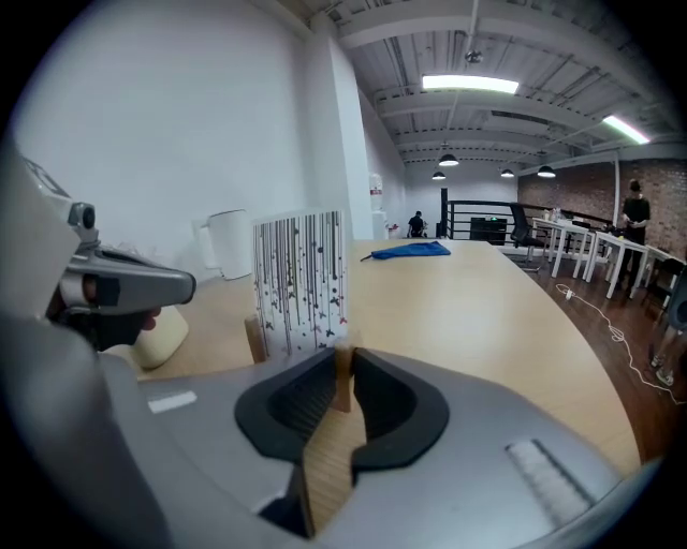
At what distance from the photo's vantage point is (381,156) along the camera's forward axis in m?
2.773

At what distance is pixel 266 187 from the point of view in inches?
29.38

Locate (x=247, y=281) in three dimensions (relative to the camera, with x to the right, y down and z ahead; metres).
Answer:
(-0.311, 0.036, 0.453)

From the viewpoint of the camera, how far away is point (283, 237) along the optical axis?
0.368ft

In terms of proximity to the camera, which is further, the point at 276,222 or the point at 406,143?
the point at 406,143

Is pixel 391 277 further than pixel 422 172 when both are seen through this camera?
No

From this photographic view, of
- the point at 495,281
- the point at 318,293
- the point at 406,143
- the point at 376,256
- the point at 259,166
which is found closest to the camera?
the point at 318,293

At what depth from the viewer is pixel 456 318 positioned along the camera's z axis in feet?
0.687

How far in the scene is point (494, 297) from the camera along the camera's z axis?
0.768ft

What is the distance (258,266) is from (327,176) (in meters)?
1.131

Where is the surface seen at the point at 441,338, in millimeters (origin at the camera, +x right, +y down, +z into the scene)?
(121, 89, 182)

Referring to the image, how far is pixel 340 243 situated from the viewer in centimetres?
10.2

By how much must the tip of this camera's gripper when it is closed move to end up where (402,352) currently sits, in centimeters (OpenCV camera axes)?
(7.1, 4.5, 6.8)

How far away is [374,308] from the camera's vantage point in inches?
10.53

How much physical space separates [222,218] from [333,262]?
0.513 meters

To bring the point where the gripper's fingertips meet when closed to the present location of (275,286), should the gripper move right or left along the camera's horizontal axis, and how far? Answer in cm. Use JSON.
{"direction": "left", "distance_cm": 4.8}

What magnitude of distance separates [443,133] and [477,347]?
5238 millimetres

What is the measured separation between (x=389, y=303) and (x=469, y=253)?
1.305 ft

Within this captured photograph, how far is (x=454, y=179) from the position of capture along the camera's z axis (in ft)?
13.865

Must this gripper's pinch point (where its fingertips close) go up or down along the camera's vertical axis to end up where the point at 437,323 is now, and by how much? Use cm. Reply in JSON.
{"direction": "down", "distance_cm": 2.4}

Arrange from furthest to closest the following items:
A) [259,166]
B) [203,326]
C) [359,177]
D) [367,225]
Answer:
[367,225] → [359,177] → [259,166] → [203,326]

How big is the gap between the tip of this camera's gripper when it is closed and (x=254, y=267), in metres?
0.089

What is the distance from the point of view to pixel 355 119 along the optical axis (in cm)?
109.1

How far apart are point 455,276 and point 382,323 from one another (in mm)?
232

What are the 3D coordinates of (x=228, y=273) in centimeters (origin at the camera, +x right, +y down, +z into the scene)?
(-39.9, 1.4, 46.6)

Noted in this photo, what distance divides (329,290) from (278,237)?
0.055 meters

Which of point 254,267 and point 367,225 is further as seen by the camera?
point 367,225
